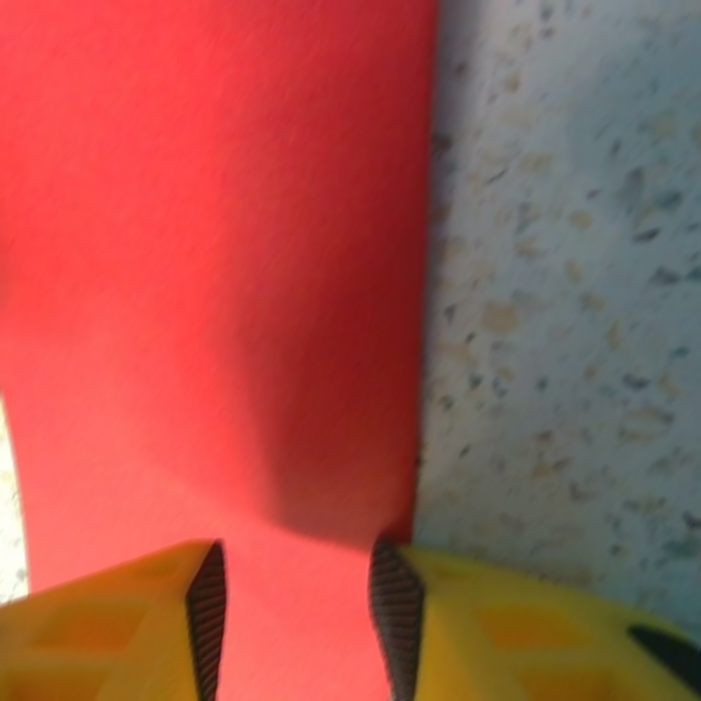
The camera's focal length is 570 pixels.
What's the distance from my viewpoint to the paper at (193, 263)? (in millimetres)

The paper at (193, 263) sits about 92 mm away.

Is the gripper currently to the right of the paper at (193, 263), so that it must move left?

yep

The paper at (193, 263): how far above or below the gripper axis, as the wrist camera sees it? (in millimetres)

I'd say 45 mm up.

